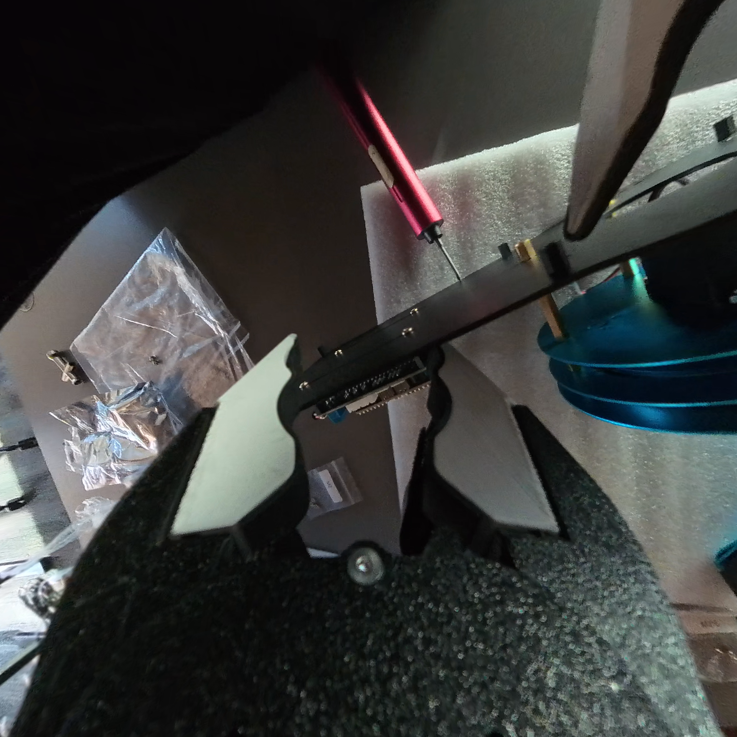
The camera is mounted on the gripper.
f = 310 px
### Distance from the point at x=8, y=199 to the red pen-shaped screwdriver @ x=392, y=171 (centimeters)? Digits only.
19.6

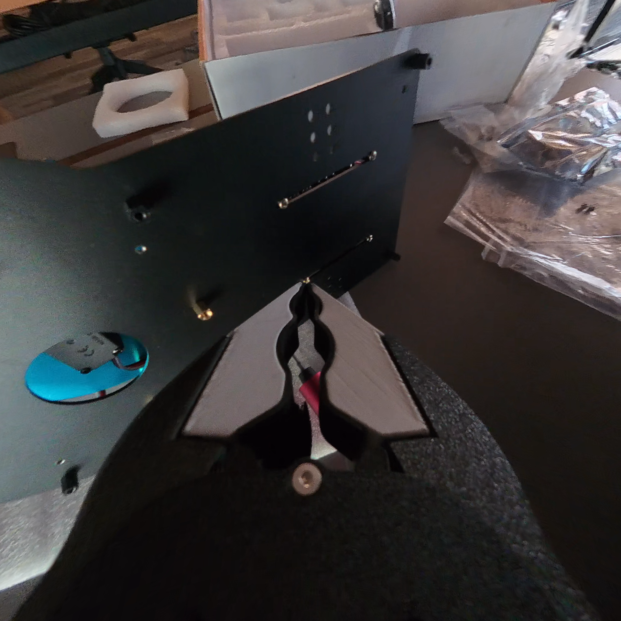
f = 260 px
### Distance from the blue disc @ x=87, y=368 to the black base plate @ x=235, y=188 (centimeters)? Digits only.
10.7

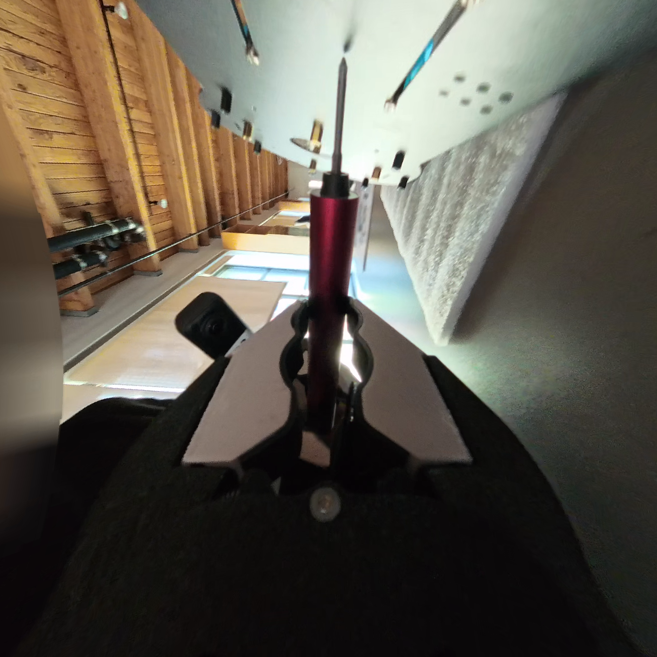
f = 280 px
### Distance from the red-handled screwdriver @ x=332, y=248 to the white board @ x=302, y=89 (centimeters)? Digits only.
7.2

